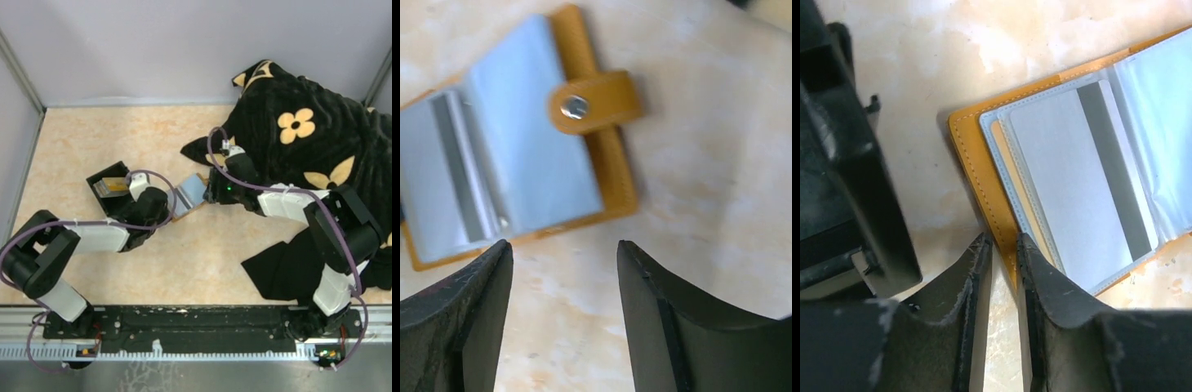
whats the distance to the snap strap located at column 593, row 102 from the gripper fingers
Measure in inches.
2.4

